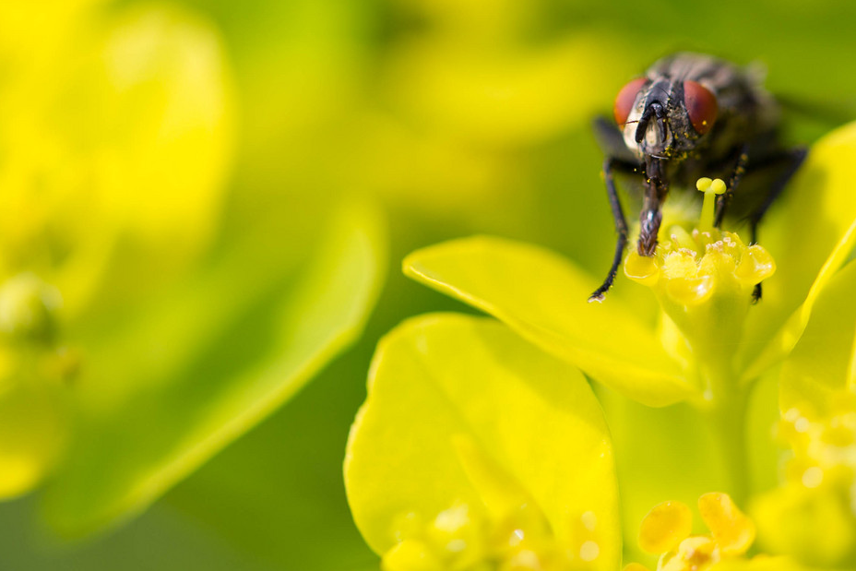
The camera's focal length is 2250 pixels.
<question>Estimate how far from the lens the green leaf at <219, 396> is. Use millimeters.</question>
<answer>57 millimeters</answer>
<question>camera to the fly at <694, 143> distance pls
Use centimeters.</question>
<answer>5.2 centimeters</answer>
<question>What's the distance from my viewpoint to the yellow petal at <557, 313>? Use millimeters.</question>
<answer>49 millimeters</answer>
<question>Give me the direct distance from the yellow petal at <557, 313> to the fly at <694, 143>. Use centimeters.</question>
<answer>0.6 centimeters</answer>
